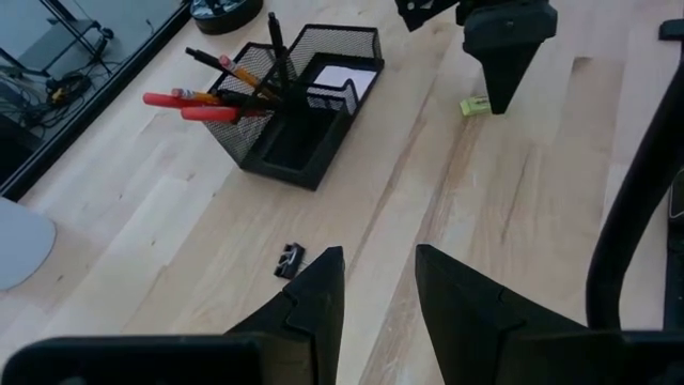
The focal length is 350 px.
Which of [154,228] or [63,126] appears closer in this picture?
[154,228]

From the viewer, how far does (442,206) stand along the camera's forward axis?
1.081 ft

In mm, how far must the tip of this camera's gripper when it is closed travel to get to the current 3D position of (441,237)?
220

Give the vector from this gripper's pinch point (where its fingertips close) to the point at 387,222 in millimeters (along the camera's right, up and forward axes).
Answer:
(31, -7, 225)

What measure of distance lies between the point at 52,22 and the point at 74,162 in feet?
10.06

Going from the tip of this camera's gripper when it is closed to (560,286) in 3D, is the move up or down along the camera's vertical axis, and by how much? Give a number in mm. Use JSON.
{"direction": "down", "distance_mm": 52}

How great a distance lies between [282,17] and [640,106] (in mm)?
503

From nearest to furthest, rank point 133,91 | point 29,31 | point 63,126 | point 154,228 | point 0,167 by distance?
point 154,228, point 63,126, point 133,91, point 0,167, point 29,31

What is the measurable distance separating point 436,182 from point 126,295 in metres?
0.34

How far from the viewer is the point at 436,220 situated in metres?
0.32

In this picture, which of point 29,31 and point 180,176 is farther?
point 29,31

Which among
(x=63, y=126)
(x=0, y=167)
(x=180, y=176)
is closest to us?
(x=180, y=176)

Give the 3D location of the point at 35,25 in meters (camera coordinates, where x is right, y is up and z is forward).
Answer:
(-2.319, 1.284, 2.575)

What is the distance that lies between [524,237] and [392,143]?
163 millimetres

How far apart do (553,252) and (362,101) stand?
0.26m

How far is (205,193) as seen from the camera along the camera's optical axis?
0.41 metres

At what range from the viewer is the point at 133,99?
55.1cm

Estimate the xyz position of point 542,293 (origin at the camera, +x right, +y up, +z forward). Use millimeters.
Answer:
(156, -77, 271)

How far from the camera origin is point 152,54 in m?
0.60

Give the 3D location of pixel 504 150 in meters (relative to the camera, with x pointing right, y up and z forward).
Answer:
(0.160, 0.046, 0.345)

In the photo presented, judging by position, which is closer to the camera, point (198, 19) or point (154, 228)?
point (154, 228)

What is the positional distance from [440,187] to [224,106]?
0.720 feet

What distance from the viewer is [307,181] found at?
14.05 inches

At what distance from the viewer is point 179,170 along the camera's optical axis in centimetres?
44.0

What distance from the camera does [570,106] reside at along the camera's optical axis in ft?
1.16

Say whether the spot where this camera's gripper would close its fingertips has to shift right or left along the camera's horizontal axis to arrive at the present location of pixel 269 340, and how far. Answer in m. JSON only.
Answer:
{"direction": "left", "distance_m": 0.018}

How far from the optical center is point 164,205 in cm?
41.6
